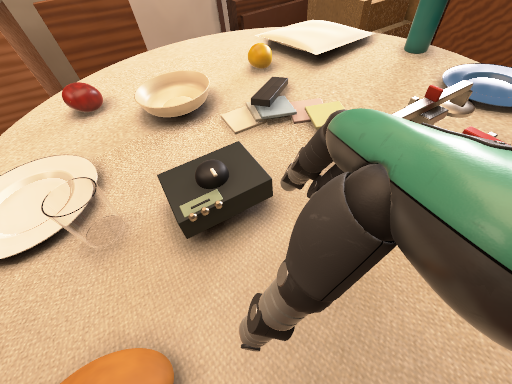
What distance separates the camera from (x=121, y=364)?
261mm

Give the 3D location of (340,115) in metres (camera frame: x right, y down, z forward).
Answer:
(0.047, -0.043, 0.139)

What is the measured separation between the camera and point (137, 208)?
46.8 centimetres

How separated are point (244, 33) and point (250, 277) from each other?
3.431ft

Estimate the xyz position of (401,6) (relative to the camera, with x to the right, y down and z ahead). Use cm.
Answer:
(106.6, -135.9, 181.8)

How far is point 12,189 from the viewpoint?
0.518m

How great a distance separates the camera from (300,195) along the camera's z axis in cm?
45.6

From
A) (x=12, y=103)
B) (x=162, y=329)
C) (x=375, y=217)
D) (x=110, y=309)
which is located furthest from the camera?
(x=12, y=103)

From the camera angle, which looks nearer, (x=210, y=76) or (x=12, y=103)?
(x=210, y=76)

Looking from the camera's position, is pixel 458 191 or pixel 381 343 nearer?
pixel 458 191

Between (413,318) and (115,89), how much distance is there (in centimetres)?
95.3

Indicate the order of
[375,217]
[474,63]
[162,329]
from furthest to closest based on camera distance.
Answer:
[474,63] → [162,329] → [375,217]

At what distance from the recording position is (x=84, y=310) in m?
0.353

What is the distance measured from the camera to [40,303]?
1.198 ft

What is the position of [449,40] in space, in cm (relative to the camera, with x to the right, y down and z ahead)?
(100.3, -78.5, 128.6)

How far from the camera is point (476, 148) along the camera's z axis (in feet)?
0.239

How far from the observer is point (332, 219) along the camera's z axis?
96mm

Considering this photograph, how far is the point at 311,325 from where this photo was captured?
317 millimetres

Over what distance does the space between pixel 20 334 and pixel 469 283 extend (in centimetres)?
49.7

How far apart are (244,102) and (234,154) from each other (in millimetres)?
301

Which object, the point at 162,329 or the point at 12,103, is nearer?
the point at 162,329

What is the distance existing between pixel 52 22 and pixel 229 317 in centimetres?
158.4

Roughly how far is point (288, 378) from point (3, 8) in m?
2.437
